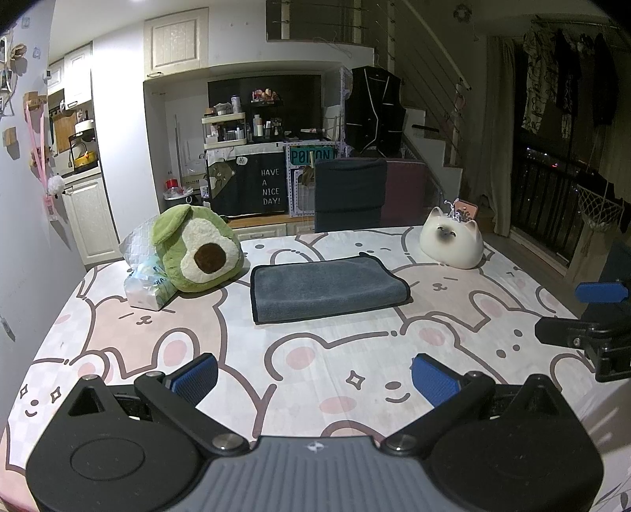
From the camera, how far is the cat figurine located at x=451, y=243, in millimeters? 655mm
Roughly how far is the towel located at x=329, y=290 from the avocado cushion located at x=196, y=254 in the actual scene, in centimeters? 27.9cm
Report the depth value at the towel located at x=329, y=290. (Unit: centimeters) 58.4cm
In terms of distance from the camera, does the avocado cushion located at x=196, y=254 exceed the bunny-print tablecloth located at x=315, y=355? yes
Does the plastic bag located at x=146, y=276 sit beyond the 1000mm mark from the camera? no
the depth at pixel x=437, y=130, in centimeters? 207.1cm
